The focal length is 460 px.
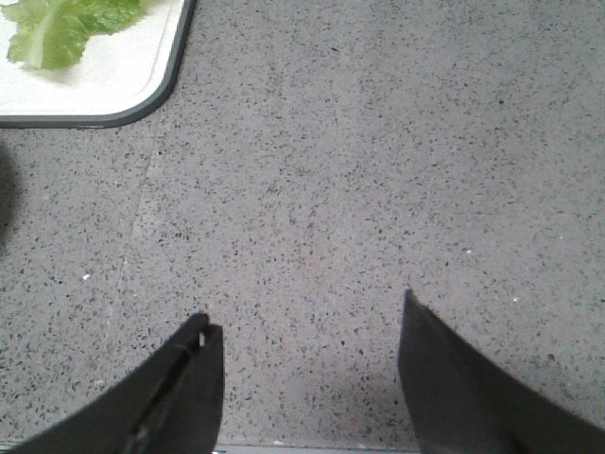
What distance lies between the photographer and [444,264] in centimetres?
26.1

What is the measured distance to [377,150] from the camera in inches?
11.98

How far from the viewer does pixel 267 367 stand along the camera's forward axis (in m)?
0.238

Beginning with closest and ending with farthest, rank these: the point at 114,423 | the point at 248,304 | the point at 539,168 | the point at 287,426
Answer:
the point at 114,423
the point at 287,426
the point at 248,304
the point at 539,168

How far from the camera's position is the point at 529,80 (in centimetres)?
32.8

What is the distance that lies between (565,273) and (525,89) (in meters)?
0.138

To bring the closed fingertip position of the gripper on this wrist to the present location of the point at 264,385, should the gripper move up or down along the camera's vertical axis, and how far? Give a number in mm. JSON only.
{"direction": "down", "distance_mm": 53}

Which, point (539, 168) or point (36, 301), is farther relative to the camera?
point (539, 168)

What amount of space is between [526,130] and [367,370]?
18.9 cm

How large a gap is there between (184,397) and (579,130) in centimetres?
31.0

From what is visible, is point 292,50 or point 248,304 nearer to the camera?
point 248,304

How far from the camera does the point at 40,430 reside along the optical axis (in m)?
0.229

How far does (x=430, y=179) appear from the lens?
29.1 cm

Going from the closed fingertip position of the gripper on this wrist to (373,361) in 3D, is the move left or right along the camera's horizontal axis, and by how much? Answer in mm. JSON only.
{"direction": "right", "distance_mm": 35}

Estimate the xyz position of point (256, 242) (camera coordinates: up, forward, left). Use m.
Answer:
(-0.016, 0.275, 0.025)

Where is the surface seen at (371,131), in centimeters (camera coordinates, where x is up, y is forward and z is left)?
(5.6, 31.3, -4.9)

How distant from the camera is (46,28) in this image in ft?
1.122

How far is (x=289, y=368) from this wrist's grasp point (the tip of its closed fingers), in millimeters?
129

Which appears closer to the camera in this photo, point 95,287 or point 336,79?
point 95,287

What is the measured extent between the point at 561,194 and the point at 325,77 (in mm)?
175

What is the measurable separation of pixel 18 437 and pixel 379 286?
196 mm

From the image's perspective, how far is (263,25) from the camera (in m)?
0.374

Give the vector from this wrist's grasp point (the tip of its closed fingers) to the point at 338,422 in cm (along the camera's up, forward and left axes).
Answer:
(-6.6, 10.7, -1.6)

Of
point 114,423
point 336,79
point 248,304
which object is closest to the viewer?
point 114,423

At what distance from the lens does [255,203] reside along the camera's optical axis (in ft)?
0.947

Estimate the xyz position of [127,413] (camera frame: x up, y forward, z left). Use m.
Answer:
(-0.030, 0.072, 0.027)
